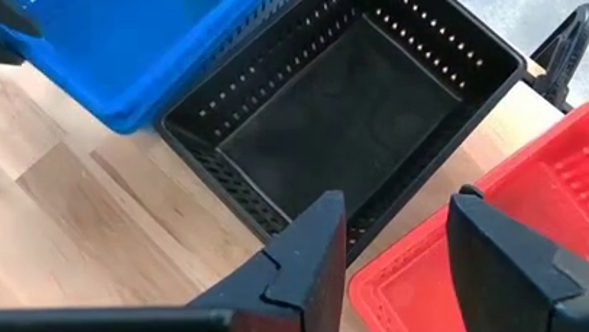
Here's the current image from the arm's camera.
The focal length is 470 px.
**The red basket at (582, 186): how far in front of the fingers, along the direction the hand points?**
Approx. 16 cm.

**Give the straight-line distance between the black basket at (348, 97) and the tool tip.**
Approx. 22 cm.

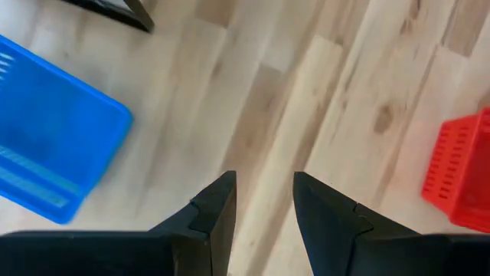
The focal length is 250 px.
**The red basket at (456, 184): how far in front of the fingers, along the direction the hand points?**
Approx. 11 cm.

**Give the straight-line distance between the blue basket at (65, 125) and the tool tip.**
Approx. 25 cm.

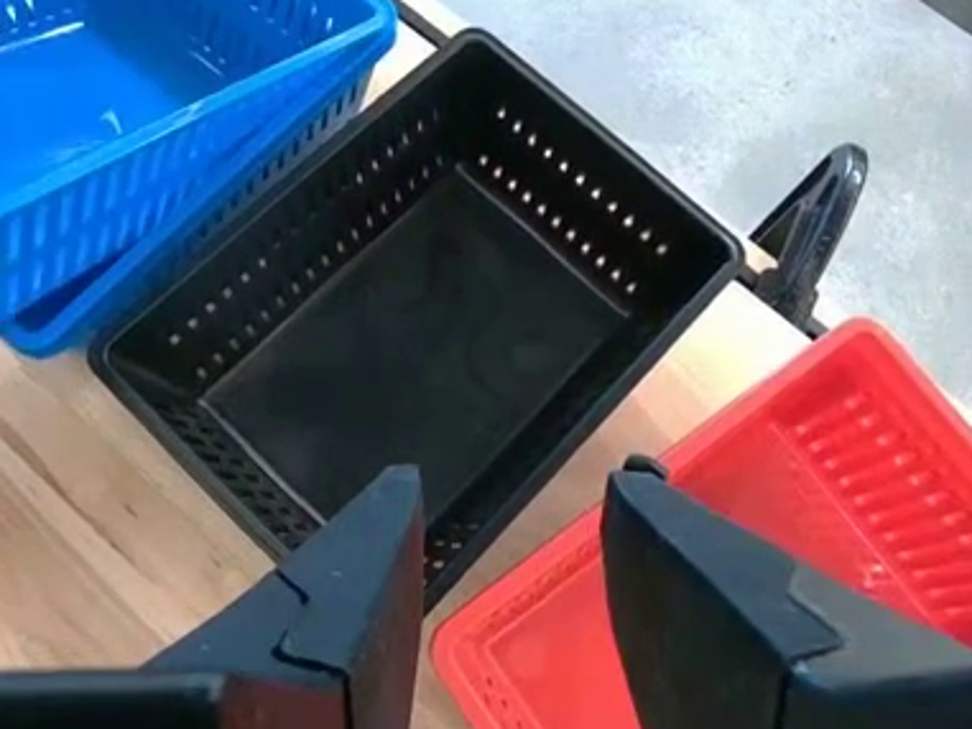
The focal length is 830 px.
**The blue basket at (75, 39): how far in front of the fingers, along the direction the hand points?**
Approx. 26 cm.

**Give the straight-line distance between the black basket at (442, 299) and the tool tip.**
Approx. 22 cm.

